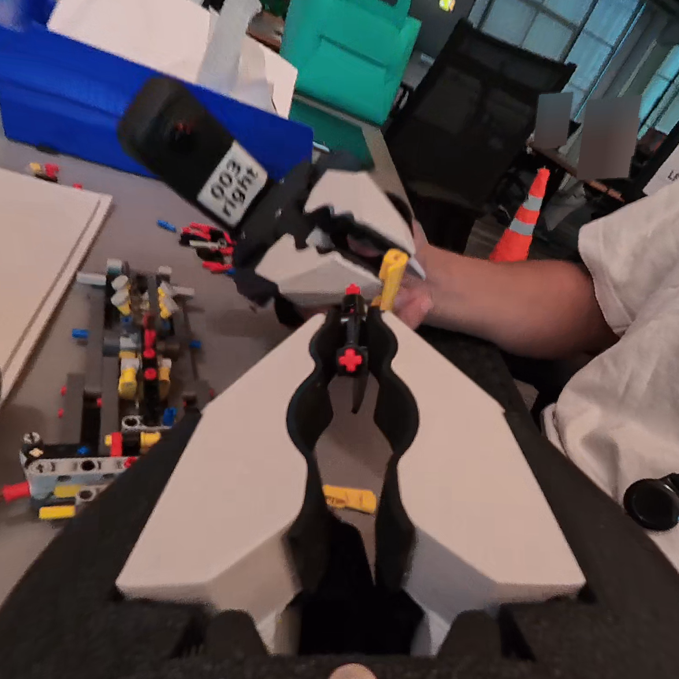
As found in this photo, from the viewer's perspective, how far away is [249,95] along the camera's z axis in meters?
0.509

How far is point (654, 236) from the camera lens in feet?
1.275

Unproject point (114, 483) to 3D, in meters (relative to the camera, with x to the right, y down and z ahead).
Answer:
(-0.039, 0.025, 0.080)

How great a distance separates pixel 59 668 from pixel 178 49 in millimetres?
646

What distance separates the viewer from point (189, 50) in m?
0.571

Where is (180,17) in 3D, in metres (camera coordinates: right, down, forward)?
(-0.182, -0.369, 0.577)

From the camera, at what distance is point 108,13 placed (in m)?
0.546

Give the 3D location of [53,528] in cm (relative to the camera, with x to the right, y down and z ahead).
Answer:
(-11.8, 7.9, 19.3)

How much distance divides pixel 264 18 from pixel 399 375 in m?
3.458

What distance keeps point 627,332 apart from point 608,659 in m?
0.388

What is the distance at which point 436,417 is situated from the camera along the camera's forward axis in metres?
0.093

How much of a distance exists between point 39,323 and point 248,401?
0.236 meters

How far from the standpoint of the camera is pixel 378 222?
0.182 meters

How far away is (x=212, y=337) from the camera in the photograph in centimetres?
33.1

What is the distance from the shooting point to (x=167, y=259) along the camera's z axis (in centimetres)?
39.2

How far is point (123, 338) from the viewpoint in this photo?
0.271 m

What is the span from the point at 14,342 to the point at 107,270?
0.103 meters
